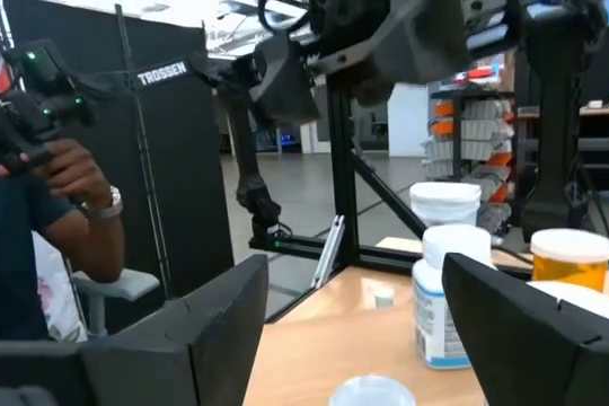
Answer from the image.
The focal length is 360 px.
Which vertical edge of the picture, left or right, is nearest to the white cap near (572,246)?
right

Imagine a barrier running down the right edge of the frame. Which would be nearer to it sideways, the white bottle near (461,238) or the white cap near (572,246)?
the white cap

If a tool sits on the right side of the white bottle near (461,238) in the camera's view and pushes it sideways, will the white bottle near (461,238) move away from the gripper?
no

